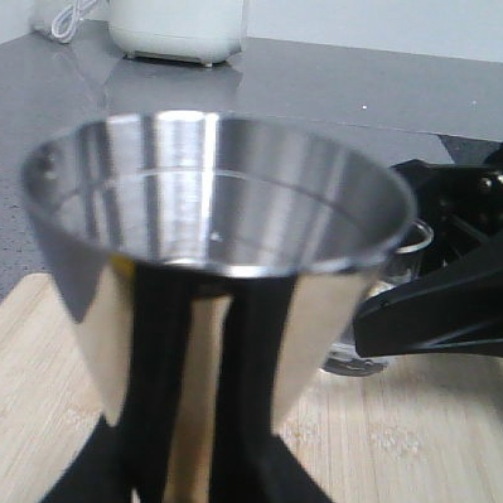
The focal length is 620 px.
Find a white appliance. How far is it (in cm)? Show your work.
Location: (203, 32)
Edge pixels: (111, 32), (245, 32)
Apparent size = 245 - 111 = 134 px
Actual size ~ 19.9 cm
Depth = focal length * actual size / apparent size = 620 * 19.9 / 134 = 92.1 cm
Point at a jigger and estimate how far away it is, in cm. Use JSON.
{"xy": [214, 245], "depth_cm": 9.3}
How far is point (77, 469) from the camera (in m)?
0.086
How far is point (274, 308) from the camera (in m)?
0.059
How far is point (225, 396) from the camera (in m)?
0.068
